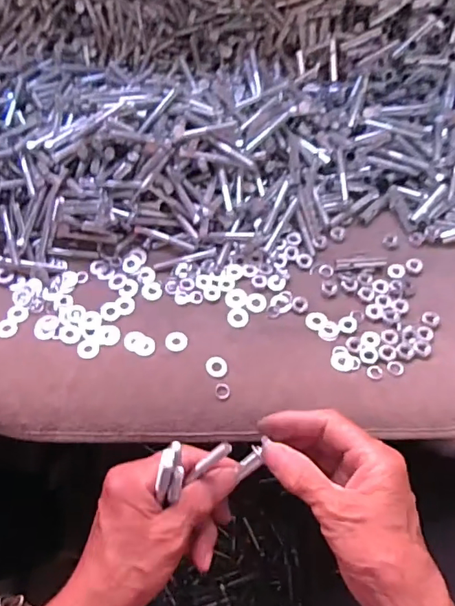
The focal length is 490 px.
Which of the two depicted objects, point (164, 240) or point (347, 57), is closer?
point (164, 240)

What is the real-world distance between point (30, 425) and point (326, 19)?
51.4cm

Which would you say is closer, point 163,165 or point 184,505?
point 184,505

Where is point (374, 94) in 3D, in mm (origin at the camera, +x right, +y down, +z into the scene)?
(140, -202, 517)

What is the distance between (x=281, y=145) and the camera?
0.463m

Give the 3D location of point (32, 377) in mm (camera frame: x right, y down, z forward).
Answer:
(-155, 59, 376)

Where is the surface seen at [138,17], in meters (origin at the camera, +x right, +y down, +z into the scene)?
(-0.096, -0.300, 0.541)

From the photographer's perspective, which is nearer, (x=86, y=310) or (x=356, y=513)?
(x=356, y=513)

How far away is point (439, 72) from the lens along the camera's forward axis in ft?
1.677

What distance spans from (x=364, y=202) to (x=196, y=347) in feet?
0.680

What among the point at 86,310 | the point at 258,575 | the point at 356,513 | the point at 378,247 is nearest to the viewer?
the point at 356,513

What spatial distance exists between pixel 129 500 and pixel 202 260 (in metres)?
0.225

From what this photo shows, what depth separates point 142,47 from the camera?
53.2 cm

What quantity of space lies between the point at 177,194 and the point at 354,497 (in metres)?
0.284

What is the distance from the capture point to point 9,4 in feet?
1.774

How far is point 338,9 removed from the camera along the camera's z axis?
1.848 ft

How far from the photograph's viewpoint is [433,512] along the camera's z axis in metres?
0.412

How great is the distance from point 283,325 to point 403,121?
0.238 meters

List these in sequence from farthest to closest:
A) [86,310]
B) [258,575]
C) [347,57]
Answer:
[258,575], [347,57], [86,310]

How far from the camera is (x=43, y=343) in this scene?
1.293ft

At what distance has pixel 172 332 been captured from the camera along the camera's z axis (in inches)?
15.94

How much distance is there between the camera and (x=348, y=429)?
30.9 centimetres

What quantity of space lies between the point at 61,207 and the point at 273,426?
24.7 centimetres
